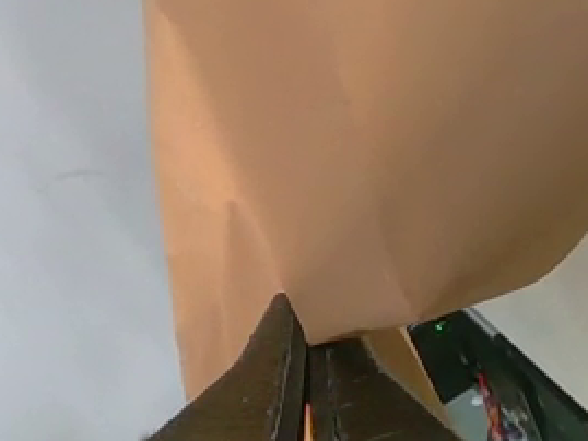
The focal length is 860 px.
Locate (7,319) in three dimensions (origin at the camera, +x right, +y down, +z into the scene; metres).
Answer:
(-0.287, 0.097, 0.855)

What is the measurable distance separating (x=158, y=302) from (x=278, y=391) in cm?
83.1

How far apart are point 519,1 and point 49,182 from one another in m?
0.738

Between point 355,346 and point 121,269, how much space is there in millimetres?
791

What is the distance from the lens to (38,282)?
2.790ft

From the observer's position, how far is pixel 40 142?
796 millimetres

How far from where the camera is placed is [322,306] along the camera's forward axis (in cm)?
12.9

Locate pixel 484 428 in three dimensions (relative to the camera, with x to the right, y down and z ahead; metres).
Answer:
(0.145, 0.158, 0.651)

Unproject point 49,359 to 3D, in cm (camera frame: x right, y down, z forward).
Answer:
(-25.5, 14.2, 88.8)

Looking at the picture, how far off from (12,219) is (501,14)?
2.463ft

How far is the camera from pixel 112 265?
2.866 feet

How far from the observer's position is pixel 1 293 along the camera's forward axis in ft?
2.762

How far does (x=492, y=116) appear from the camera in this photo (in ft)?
0.439

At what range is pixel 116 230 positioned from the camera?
859 millimetres

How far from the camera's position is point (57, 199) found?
825 mm

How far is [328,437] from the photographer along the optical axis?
0.273 feet
